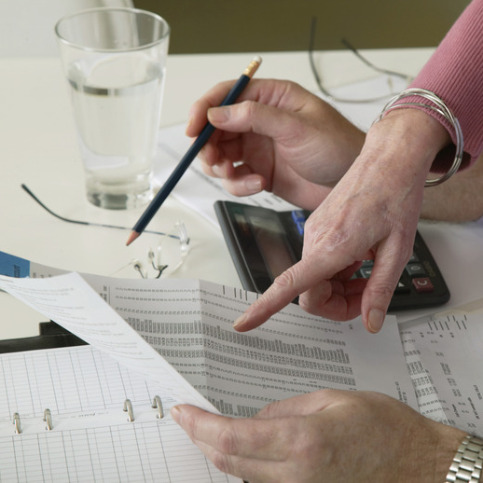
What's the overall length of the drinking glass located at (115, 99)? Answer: 141 mm
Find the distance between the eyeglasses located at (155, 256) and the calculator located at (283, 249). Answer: 88 mm
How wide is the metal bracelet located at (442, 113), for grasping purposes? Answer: 62 mm
